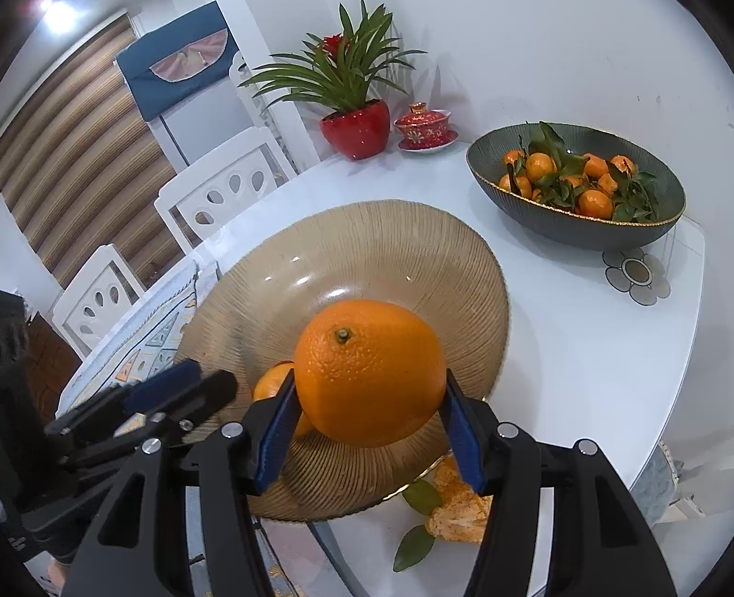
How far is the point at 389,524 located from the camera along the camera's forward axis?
0.143m

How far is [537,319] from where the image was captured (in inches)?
8.15

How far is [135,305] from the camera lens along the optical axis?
53.6cm

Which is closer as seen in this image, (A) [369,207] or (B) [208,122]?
(A) [369,207]

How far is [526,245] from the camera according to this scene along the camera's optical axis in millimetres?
265

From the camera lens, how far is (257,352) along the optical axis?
0.268 meters

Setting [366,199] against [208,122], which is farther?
[208,122]

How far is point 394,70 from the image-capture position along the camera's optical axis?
48.6 cm

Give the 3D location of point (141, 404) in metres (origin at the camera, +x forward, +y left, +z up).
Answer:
(0.125, 0.136, -0.063)

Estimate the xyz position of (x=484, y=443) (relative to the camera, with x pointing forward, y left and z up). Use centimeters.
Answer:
(6.9, -3.3, -4.1)

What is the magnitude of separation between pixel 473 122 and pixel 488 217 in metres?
0.277

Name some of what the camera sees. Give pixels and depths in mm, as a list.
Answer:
- white table (578,359): 171 mm

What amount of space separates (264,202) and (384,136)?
30.6cm

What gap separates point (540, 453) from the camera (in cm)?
6.0

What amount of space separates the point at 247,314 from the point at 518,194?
0.939 ft

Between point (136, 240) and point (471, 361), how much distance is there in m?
2.029

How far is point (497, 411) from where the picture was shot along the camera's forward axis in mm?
173

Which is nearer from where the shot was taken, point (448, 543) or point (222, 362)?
point (448, 543)
